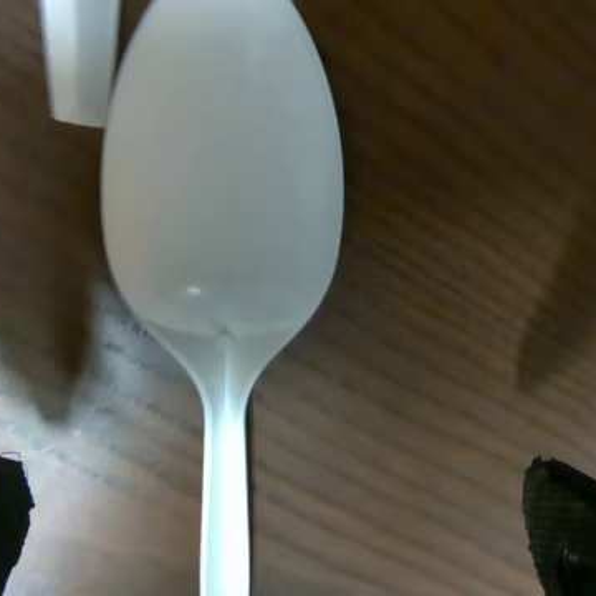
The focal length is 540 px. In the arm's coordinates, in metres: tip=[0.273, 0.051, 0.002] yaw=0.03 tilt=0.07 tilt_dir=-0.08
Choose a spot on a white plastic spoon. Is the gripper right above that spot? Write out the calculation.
White plastic spoon: pixel (221, 174)
Spot straight below the gripper: (260, 427)
Offset right in the picture ~ -0.006 m
Offset up in the picture ~ 0.052 m
Picture right, in the arm's axes = (cos(yaw), sin(yaw)) = (cos(0.03), sin(0.03)) = (1.000, 0.030)
Picture up, in the arm's axes = (-sin(yaw), cos(yaw)) = (-0.030, 1.000)
Move = offset right * picture right + offset up * picture up = -0.006 * (1.000, 0.030) + 0.052 * (-0.030, 1.000) = (-0.008, 0.052) m
New position = tip + move = (0.273, 0.051) + (-0.008, 0.052) = (0.265, 0.103) m
Length of the move = sqrt((-0.008)**2 + 0.052**2) = 0.053 m
Lined up (within 0.02 m)? 0.053 >= 0.02, so no
